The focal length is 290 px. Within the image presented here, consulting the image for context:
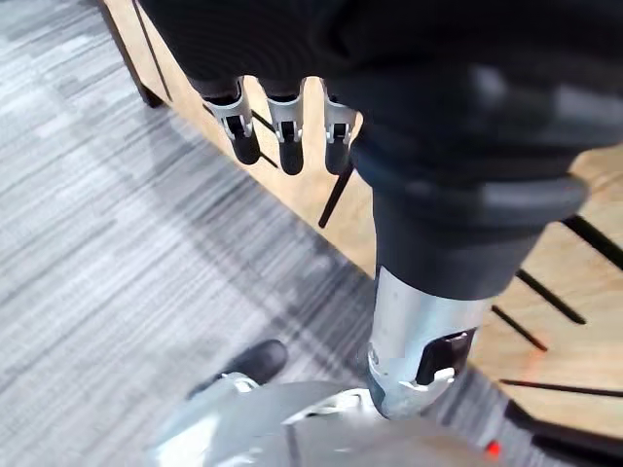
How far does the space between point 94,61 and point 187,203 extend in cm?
49.8

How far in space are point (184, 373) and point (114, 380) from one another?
0.12m

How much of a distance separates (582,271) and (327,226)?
1.210 feet

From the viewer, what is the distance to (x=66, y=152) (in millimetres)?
668

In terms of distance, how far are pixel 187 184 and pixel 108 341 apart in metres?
0.35

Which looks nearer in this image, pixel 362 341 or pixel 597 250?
pixel 597 250

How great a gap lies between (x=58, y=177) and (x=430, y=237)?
839 millimetres

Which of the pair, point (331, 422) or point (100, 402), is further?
point (100, 402)

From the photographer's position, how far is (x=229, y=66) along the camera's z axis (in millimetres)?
77

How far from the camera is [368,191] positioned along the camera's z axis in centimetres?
39.7

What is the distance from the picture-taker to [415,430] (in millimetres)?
169

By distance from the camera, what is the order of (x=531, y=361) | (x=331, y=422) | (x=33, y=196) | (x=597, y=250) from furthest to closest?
(x=33, y=196) > (x=531, y=361) > (x=597, y=250) > (x=331, y=422)

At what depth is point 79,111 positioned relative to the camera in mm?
713

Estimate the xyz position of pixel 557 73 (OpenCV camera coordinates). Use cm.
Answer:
(3.6, -2.5, 4.4)

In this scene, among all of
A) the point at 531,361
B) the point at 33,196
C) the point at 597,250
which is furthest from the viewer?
the point at 33,196

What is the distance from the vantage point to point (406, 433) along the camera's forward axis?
16.5cm

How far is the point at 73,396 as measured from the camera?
1.646 ft

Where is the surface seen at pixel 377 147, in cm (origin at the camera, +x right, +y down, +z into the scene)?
(1.3, -2.1, 6.5)

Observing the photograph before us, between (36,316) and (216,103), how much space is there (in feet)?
2.17

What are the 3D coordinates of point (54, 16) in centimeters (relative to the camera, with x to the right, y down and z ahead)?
(-74.3, -63.5, 81.0)

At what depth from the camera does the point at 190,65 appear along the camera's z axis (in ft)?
0.27

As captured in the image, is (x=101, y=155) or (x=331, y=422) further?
(x=101, y=155)

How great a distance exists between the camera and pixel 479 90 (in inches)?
1.80
